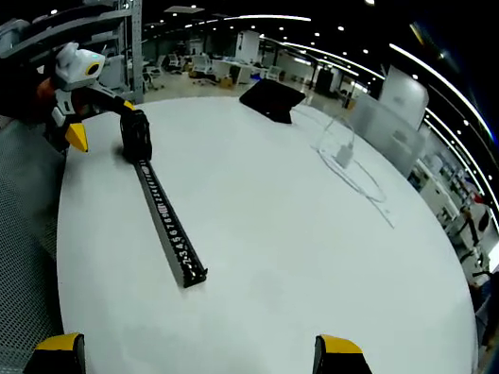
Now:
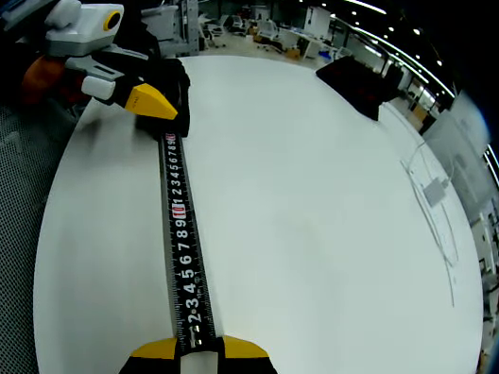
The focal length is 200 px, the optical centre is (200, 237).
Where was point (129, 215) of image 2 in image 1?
[128, 200]
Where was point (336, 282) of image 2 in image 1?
[264, 212]
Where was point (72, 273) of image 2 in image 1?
[92, 238]
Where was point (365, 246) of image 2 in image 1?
[281, 193]
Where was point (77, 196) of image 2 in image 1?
[86, 198]
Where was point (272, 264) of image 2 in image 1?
[219, 208]
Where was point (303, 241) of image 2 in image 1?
[235, 195]
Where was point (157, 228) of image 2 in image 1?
[147, 202]
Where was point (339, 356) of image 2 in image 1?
[286, 252]
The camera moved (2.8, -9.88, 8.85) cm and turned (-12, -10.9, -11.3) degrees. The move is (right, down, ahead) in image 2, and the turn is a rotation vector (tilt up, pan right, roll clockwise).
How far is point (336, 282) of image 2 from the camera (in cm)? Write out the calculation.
In image 1: (264, 212)
Lens distortion: too large to triangulate
Depth by eye ≈ 13.5 cm
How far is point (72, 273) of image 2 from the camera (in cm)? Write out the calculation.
In image 1: (92, 238)
Lens distortion: too large to triangulate
Depth by eye ≈ 14.5 cm
